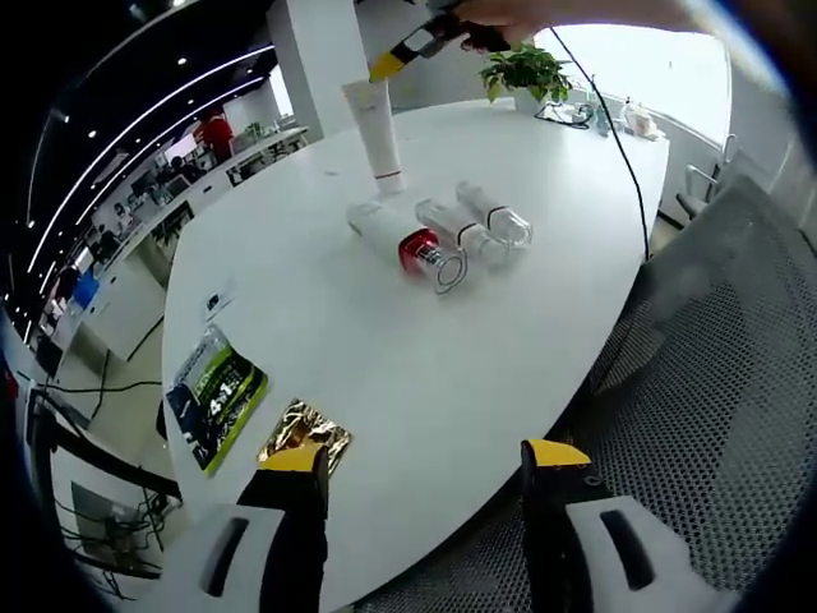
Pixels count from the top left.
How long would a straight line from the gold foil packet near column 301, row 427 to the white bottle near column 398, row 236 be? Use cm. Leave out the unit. 18.0
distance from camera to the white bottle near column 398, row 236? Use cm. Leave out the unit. 23.6
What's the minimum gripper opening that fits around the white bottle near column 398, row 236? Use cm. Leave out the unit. 4.3
